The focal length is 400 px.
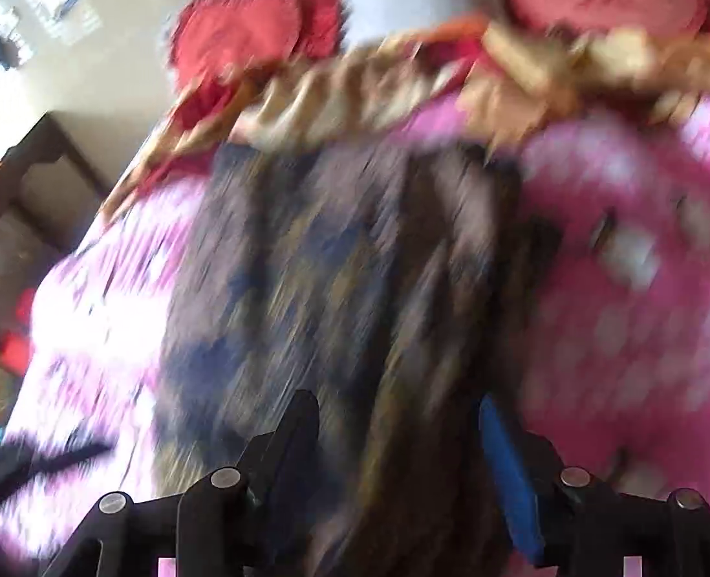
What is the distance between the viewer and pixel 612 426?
161 mm

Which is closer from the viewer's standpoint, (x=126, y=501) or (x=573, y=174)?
(x=126, y=501)

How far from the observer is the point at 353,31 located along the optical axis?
0.566 metres

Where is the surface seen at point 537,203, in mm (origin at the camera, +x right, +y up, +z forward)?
(105, 50, 211)

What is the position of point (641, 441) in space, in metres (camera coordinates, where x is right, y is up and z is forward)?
(0.141, -0.077, 0.150)

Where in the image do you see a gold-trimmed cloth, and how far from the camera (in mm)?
(363, 92), 326 mm

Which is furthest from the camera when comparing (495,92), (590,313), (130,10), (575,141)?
(130,10)

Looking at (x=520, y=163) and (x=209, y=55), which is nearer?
(x=520, y=163)

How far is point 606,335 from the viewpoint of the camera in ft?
0.577

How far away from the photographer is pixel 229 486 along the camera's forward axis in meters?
0.073

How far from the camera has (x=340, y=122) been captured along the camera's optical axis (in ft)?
1.060

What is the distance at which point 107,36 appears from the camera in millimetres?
1024

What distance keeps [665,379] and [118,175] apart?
6.523ft

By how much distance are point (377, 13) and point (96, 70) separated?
1263 millimetres

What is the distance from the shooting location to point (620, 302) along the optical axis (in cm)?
17.7

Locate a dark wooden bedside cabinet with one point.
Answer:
[15,206]

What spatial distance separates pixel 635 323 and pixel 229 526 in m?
0.204

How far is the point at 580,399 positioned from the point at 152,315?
0.333 meters

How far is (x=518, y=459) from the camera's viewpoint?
0.077 metres
